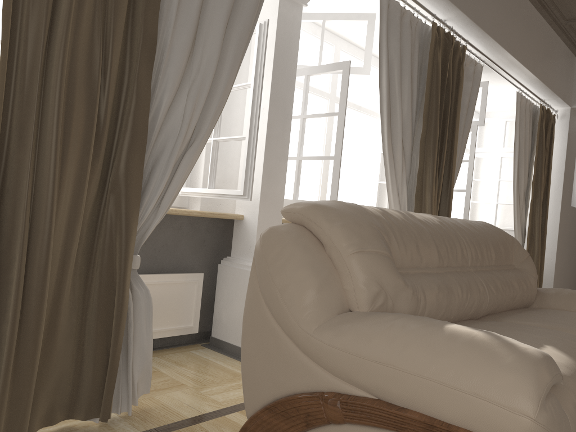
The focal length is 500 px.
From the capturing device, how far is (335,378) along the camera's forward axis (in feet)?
4.83

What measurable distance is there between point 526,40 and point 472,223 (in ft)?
8.24

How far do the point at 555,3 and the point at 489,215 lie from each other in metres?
2.47

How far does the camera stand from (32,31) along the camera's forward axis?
1.51 m

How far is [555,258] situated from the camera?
5.48m

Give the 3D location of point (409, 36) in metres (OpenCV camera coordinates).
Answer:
(0.78, -1.15, 3.20)

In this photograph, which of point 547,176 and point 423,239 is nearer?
point 423,239

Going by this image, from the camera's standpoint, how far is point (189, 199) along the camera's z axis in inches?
121

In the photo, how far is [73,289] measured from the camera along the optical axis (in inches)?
67.9

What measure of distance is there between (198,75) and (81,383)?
1.26 metres

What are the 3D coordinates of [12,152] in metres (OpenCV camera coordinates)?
(-0.84, -0.19, 1.52)

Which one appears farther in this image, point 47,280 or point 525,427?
point 47,280

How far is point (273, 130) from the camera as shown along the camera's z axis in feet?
9.46

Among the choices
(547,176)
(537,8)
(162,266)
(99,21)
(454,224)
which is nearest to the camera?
(99,21)

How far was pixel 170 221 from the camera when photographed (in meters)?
2.84

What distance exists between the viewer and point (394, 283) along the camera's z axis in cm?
165

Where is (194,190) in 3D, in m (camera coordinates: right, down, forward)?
(-0.53, -0.14, 2.82)

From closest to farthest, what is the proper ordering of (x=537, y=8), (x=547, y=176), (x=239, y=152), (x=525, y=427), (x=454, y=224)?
(x=525, y=427), (x=454, y=224), (x=239, y=152), (x=537, y=8), (x=547, y=176)

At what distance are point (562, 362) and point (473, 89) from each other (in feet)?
9.79

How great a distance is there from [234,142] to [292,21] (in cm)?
80

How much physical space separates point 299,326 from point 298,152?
184 centimetres

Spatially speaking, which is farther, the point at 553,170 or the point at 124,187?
the point at 553,170

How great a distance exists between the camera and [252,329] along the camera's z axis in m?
1.74
